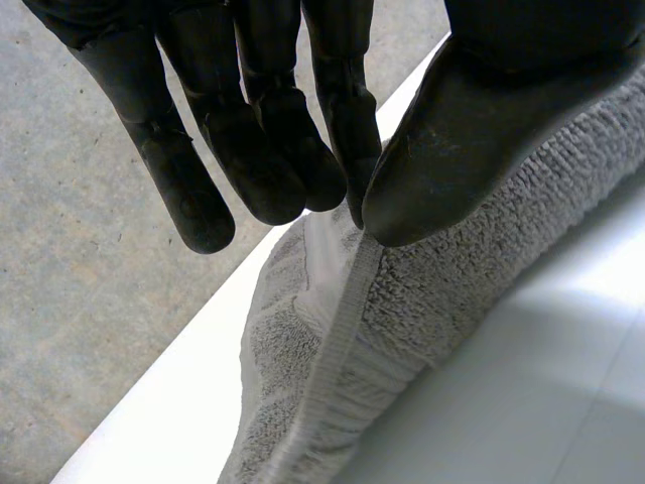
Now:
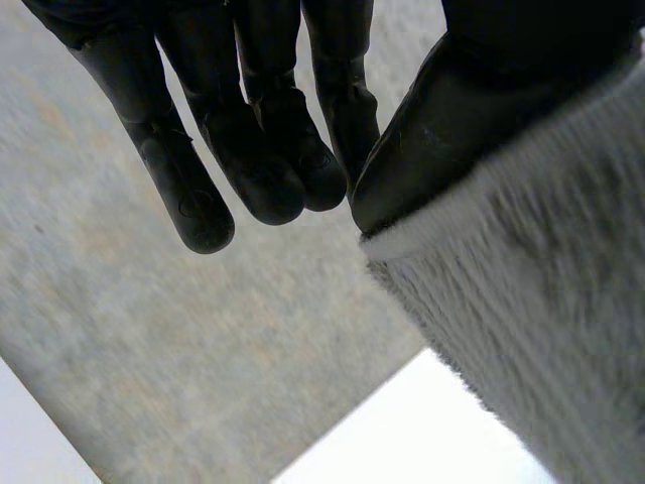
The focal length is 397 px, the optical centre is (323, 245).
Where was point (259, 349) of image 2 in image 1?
[80, 265]
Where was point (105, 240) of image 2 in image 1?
out of view
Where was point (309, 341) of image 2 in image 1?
[138, 247]
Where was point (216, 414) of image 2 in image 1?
[44, 342]
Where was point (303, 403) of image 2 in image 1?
[146, 311]
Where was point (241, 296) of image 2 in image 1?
[43, 212]
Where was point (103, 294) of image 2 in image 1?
out of view
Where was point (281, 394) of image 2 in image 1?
[118, 307]
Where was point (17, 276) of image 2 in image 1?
out of view
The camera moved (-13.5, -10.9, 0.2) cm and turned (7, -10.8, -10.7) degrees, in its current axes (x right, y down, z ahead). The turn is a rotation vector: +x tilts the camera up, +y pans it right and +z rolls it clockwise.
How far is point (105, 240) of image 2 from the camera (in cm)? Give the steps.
In image 1: out of view, so can't triangulate
Depth: about 53.0 cm
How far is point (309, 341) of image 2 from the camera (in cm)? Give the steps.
In image 1: (138, 247)
Lens distortion: small
Corrected for the turn = (138, 247) rotated by (-7, 10.8, 10.7) degrees = (220, 268)
Parallax in x = 220 - 309 = -89 px
Pixels from centre = 220 - 323 = -103 px
Depth = (focal length * move right - pixels from centre * move ahead) / parallax = (397 * (-13.5) - (-103) * 0.2) / (-89) = (-5359.5 - (-20.6)) / (-89) = -5338.9 / (-89) = 60.0 cm
